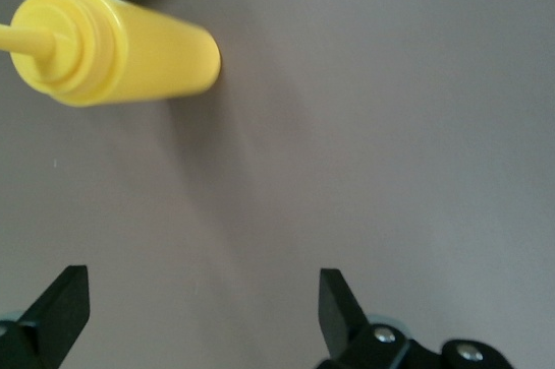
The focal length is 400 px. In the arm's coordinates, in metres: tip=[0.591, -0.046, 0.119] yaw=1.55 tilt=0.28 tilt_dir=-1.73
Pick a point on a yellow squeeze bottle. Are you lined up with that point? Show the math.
Yellow squeeze bottle: pixel (87, 48)
Going straight down, the gripper lands at: (265, 203)
Offset right in the image ~ -0.036 m
Offset up in the image ~ 0.093 m
Image right, in the arm's axes = (cos(yaw), sin(yaw)) = (cos(1.55), sin(1.55)) = (0.021, 1.000)
Image up, in the arm's axes = (-sin(yaw), cos(yaw)) = (-1.000, 0.021)
Move = offset right * image right + offset up * image up = -0.036 * (0.021, 1.000) + 0.093 * (-1.000, 0.021) = (-0.094, -0.034) m
New position = tip + move = (0.591, -0.046) + (-0.094, -0.034) = (0.497, -0.080) m
Length of the move = sqrt((-0.094)**2 + (-0.034)**2) = 0.100 m
Lined up (within 0.02 m)? 0.100 >= 0.02, so no
